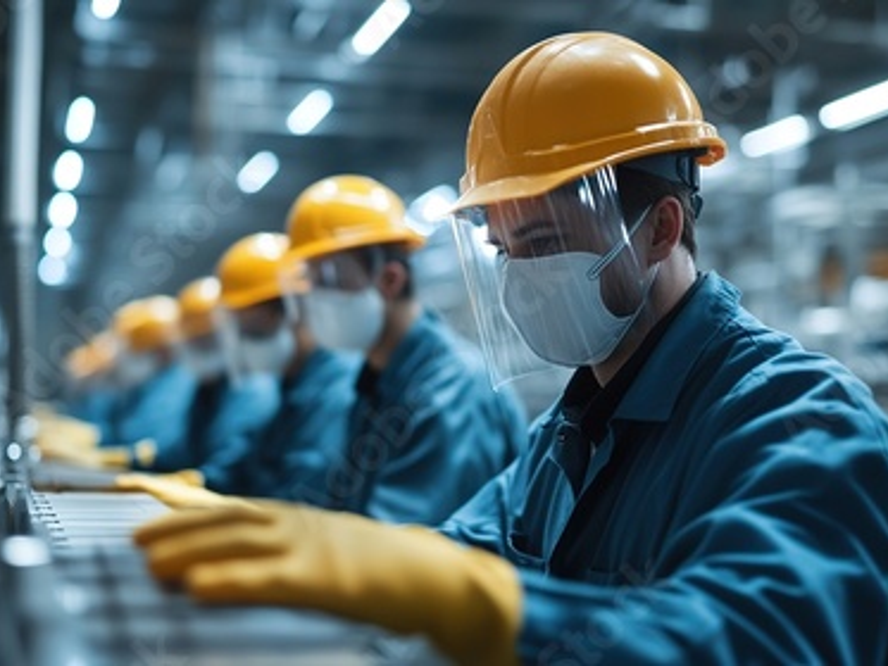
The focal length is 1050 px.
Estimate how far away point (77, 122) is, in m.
9.02
